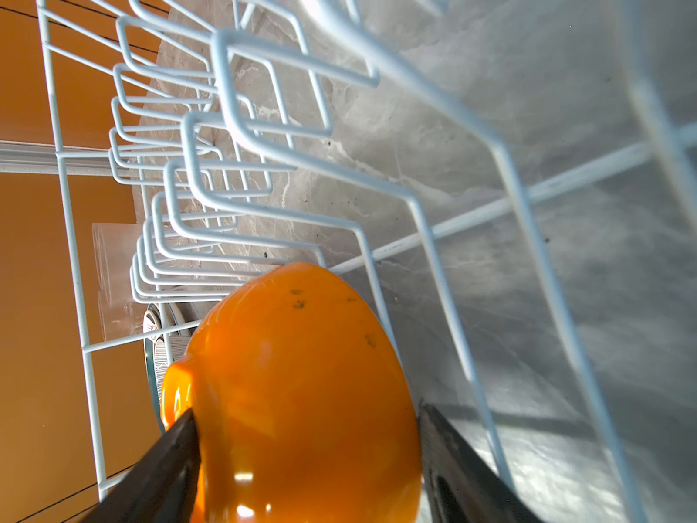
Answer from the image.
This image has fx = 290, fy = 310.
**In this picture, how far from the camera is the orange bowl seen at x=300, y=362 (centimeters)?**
8.4

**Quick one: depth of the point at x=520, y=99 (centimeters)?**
9.7

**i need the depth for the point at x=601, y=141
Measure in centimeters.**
8.6

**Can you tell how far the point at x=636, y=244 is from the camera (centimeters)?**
8.5

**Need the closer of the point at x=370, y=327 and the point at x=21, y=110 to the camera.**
point at x=370, y=327

